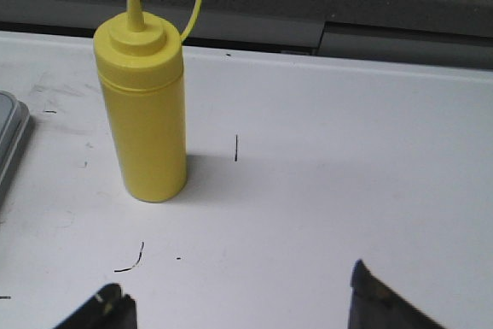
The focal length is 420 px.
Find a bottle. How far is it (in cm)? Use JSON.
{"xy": [138, 55], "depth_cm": 28.1}
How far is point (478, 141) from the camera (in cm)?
49.6
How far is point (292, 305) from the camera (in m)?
0.366
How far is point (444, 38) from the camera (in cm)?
53.9
